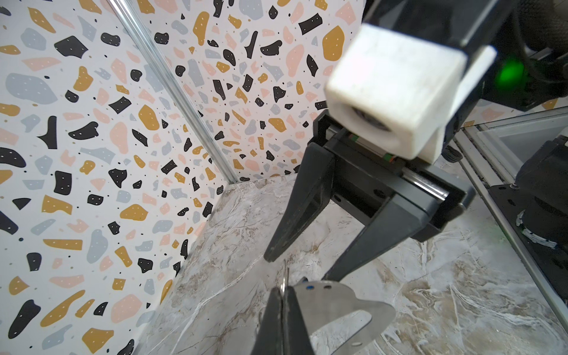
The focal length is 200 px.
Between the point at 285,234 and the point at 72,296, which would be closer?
the point at 285,234

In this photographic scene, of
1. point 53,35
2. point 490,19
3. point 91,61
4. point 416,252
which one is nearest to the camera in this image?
point 490,19

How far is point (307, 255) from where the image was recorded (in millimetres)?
451

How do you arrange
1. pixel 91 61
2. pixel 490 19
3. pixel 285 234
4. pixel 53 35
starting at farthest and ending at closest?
pixel 91 61 → pixel 53 35 → pixel 285 234 → pixel 490 19

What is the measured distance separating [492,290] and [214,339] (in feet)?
1.585

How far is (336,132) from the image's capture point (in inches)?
5.22

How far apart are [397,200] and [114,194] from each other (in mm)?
587

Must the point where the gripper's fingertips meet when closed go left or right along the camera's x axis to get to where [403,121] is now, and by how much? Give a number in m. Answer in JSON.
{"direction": "right", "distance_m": 0.033}

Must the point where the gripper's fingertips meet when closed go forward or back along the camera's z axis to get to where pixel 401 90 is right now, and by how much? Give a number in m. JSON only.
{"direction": "back", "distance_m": 0.042}

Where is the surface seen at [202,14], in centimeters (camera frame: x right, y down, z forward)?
(-19.8, -41.3, 50.7)

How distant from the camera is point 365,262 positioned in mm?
109

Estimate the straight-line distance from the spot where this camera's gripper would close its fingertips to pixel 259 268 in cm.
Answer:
40.4

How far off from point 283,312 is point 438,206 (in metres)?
0.095

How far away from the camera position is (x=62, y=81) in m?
0.416

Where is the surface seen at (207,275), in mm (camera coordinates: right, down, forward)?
(-188, 216, 519)

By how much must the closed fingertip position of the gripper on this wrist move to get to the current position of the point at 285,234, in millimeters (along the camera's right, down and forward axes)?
(5, -21, 41)

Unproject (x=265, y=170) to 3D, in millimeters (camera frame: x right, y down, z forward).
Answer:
(-57, -61, 798)

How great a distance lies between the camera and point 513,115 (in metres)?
0.497

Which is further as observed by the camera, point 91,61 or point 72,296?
point 91,61

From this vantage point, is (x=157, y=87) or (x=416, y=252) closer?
(x=416, y=252)

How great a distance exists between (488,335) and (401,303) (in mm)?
101

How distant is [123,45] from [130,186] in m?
0.358

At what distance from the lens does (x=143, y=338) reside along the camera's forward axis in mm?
472

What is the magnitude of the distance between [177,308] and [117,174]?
1.107 feet

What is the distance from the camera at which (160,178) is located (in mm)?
581

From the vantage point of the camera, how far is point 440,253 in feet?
1.163

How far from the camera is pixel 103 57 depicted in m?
0.488
